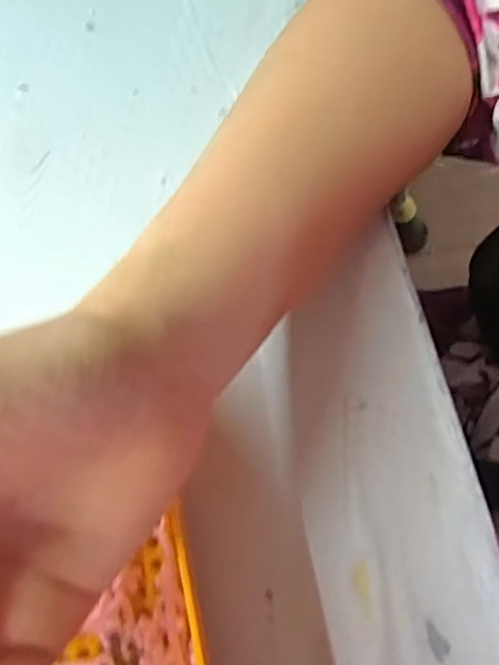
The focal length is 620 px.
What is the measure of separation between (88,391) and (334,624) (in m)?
0.135

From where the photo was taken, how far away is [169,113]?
297mm

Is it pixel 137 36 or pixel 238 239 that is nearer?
pixel 238 239

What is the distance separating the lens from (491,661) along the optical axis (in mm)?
223

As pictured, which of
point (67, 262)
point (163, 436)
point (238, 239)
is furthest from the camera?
point (67, 262)

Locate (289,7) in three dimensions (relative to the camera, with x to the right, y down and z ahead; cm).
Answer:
(2.1, -17.3, 31.7)

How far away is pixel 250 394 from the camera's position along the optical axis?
0.249 meters

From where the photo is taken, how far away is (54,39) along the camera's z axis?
0.308 meters

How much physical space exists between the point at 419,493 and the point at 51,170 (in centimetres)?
21.8

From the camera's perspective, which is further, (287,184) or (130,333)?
(287,184)

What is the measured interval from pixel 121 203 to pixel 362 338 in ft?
0.417

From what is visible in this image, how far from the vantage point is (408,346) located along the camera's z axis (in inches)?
10.16

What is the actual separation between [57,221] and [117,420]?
16.0 cm

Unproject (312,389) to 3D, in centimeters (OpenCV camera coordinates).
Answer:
(2.5, 2.2, 25.2)

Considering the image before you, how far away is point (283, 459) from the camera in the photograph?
0.244m

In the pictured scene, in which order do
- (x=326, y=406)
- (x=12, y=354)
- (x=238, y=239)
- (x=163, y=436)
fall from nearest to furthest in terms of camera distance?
(x=12, y=354) < (x=163, y=436) < (x=238, y=239) < (x=326, y=406)

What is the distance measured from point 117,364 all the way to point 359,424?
0.126 metres

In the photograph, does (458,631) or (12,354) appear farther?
(458,631)

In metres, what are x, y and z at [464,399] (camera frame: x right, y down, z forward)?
(0.133, 0.041, 0.395)

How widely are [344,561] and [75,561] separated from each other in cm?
10.4

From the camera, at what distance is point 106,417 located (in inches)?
6.09

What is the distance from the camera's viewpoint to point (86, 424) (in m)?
0.152

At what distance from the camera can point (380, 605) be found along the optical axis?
0.228 metres
